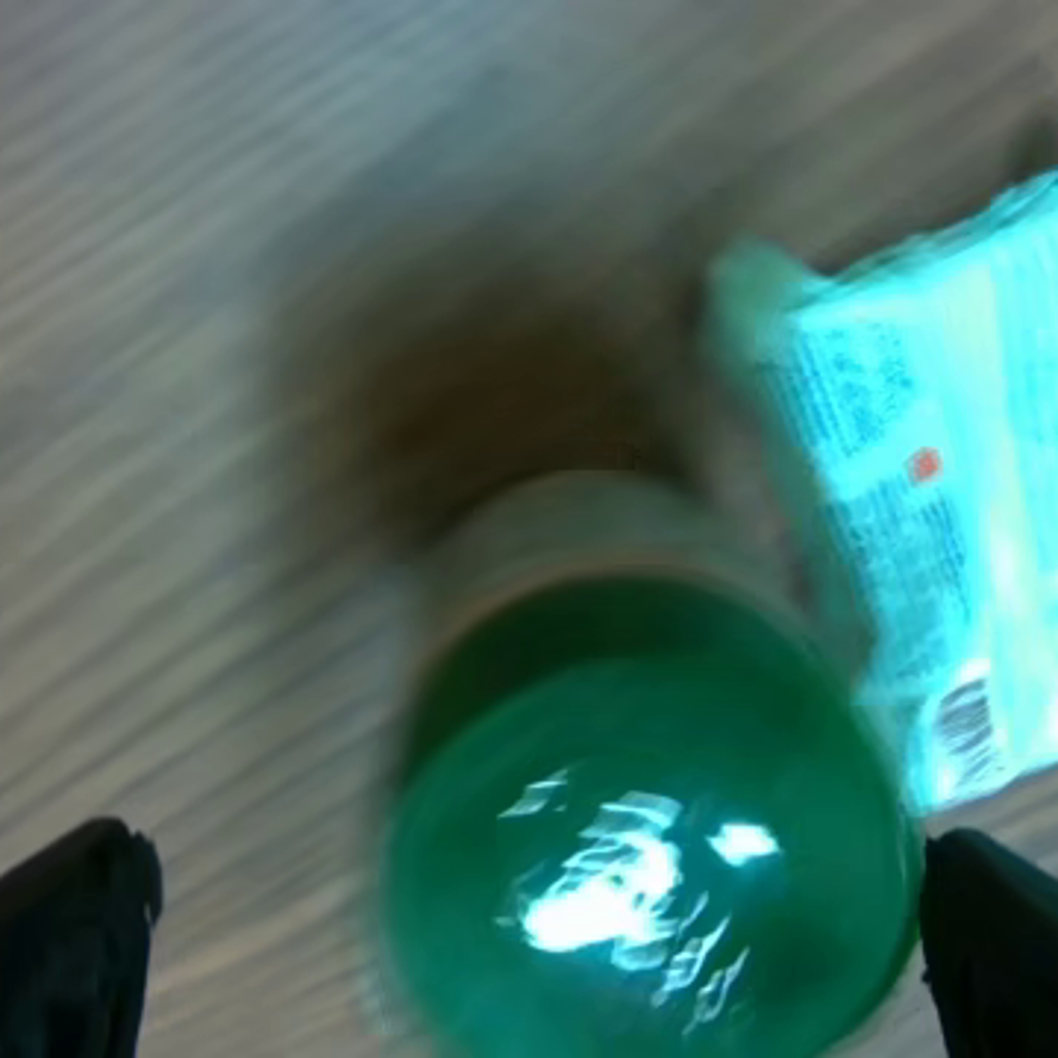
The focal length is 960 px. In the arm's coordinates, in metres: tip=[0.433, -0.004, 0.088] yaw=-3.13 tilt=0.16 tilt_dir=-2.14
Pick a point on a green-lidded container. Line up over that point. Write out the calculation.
Green-lidded container: at (648, 900)
Where the gripper would land: (556, 870)
Error right in the picture ≈ 0.009 m
Error up in the picture ≈ -0.004 m
Picture right, in the arm's axes = (cos(yaw), sin(yaw)) = (cos(-3.13), sin(-3.13)) = (-1.000, -0.012)
Picture up, in the arm's axes = (-sin(yaw), cos(yaw)) = (0.012, -1.000)
Move = error right × picture right + error up × picture up = 0.009 × (-1.000, -0.012) + (-0.004) × (0.012, -1.000) = (-0.009, 0.004) m
New position = tip + move = (0.433, -0.004) + (-0.009, 0.004) = (0.424, 0.000) m
Length of the move = √((-0.009)² + 0.004²) = 0.010 m
Lined up before moving (within 0.02 m)? 0.010 < 0.02, so yes
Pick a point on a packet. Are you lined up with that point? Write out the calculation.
Packet: at (968, 377)
Where the gripper would land: (556, 870)
Error right in the picture ≈ 0.070 m
Error up in the picture ≈ 0.039 m
Picture right, in the arm's axes = (cos(yaw), sin(yaw)) = (cos(-3.13), sin(-3.13)) = (-1.000, -0.012)
Picture up, in the arm's axes = (-sin(yaw), cos(yaw)) = (0.012, -1.000)
Move = error right × picture right + error up × picture up = 0.070 × (-1.000, -0.012) + 0.039 × (0.012, -1.000) = (-0.070, -0.040) m
New position = tip + move = (0.433, -0.004) + (-0.070, -0.040) = (0.363, -0.044) m
Length of the move = √((-0.070)² + (-0.040)²) = 0.081 m
Lined up (within 0.02 m)? 0.081 ≥ 0.02, so no
